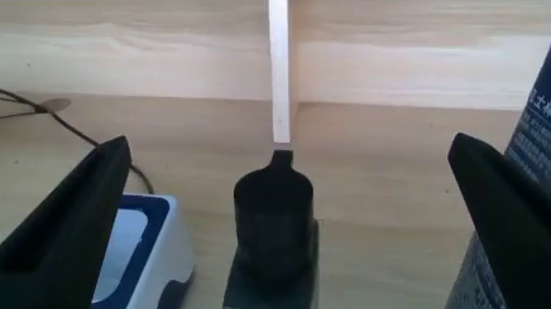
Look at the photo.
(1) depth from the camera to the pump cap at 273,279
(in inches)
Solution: 6.4 inches
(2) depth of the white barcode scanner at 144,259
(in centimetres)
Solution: 23.4 centimetres
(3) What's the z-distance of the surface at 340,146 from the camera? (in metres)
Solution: 0.430 metres
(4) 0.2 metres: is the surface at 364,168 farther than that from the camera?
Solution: yes
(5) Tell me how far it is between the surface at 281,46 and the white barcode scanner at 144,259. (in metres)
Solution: 0.273 metres
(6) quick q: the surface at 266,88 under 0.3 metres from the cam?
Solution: no
